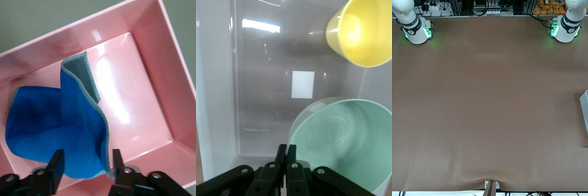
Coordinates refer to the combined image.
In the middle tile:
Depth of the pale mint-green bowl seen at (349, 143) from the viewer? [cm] 20.0 cm
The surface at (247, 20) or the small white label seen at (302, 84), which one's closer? The surface at (247, 20)
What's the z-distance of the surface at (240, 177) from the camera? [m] 0.103 m
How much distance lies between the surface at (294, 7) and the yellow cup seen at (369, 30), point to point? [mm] 111 mm
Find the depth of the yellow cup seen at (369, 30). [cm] 22.0 cm
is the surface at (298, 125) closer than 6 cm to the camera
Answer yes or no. No
